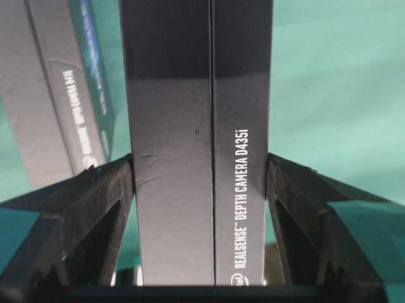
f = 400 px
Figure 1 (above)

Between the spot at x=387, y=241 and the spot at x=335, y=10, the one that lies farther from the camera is the spot at x=335, y=10.
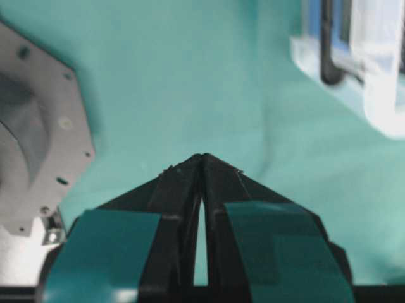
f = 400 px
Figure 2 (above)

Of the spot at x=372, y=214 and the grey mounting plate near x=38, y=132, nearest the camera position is the spot at x=372, y=214.
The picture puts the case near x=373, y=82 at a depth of 10.3 inches.
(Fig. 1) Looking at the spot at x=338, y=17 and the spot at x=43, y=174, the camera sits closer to the spot at x=43, y=174.
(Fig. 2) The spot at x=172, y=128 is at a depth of 16.6 inches.
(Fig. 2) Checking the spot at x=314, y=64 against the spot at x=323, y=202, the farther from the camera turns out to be the spot at x=314, y=64.
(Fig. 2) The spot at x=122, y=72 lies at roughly 15.3 inches from the camera.
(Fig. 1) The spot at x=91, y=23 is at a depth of 11.9 inches.
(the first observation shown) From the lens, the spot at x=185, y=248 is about 6.3 inches away.
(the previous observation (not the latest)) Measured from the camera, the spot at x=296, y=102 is 15.0 inches away.
